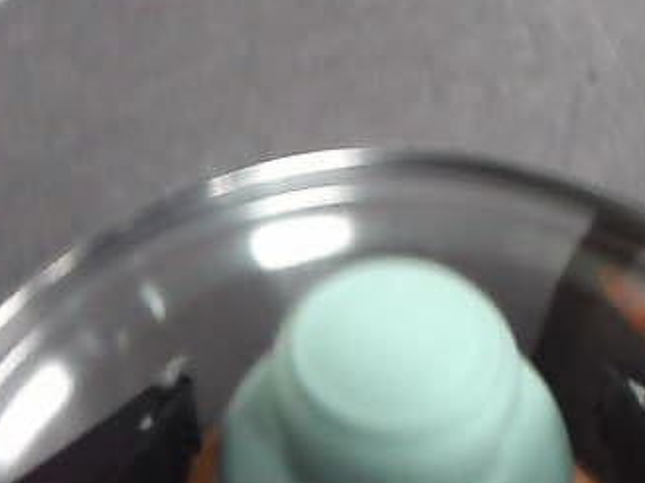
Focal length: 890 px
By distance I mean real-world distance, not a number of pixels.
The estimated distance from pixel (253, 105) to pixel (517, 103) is 129 mm.
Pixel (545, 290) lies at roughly 191 mm from the camera.
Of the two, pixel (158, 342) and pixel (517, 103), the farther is pixel (517, 103).
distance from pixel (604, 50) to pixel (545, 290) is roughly 300 mm
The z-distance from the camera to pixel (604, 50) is 452 mm.
